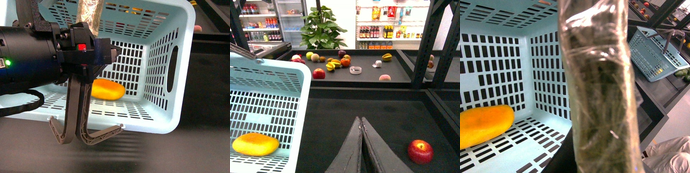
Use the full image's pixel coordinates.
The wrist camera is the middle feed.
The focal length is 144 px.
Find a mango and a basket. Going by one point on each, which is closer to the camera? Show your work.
Mango: pixel (255, 144), depth ≈ 40.0 cm
Basket: pixel (283, 67), depth ≈ 34.2 cm
Compare the depths: 34.2 < 40.0
Answer: basket
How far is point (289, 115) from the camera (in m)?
0.50
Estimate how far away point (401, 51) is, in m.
1.41
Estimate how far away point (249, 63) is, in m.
0.34
